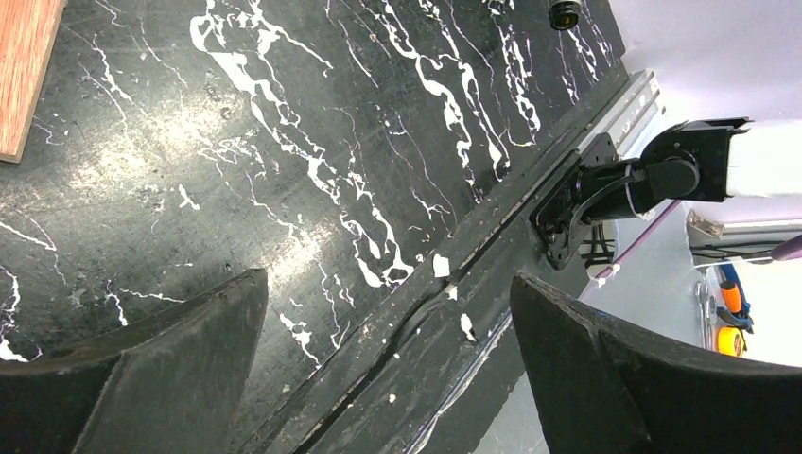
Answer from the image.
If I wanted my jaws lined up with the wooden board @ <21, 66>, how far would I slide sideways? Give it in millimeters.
From here, 160 millimeters to the left.
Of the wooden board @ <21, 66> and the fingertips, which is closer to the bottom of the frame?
The fingertips are nearer the bottom of the frame than the wooden board @ <21, 66>.
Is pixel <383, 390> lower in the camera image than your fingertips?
Yes.
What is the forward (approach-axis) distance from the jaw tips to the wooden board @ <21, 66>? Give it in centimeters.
8.6 centimeters along the approach axis.
